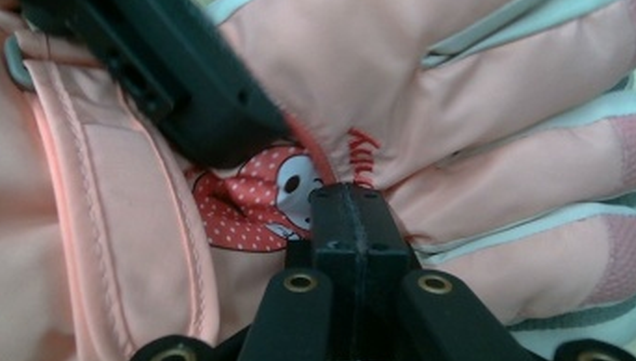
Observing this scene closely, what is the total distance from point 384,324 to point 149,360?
0.141 ft

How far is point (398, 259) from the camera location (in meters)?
0.07

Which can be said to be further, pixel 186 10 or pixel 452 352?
pixel 186 10

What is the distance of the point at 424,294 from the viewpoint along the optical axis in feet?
0.22

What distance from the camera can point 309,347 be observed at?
0.06 metres

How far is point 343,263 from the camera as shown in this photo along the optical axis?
0.07 metres

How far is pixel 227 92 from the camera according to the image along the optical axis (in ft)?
0.29

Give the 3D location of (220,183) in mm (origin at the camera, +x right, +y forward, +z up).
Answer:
(-26, 108, -1)

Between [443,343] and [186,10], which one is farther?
[186,10]

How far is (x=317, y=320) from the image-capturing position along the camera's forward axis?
60mm

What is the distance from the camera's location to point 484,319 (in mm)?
61

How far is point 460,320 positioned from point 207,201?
7.1cm

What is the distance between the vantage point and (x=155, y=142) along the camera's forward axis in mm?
100

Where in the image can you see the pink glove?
[467, 67]

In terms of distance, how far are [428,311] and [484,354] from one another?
10 millimetres

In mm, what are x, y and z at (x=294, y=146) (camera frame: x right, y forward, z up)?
(-6, 110, 9)
